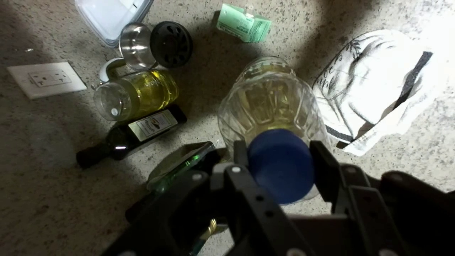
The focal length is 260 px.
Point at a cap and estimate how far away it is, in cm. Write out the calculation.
Position in the image: (280, 171)
Edge pixels: (256, 137), (309, 191)
Size in the image = √((309 − 256)² + (191 − 137)²) = 76 px
Actual size ≈ 4.5 cm
Depth = focal length × actual size / size in the image = 260 × 4.5 / 76 = 15.4 cm
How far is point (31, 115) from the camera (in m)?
0.44
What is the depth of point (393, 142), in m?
0.49
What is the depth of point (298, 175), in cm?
15.3
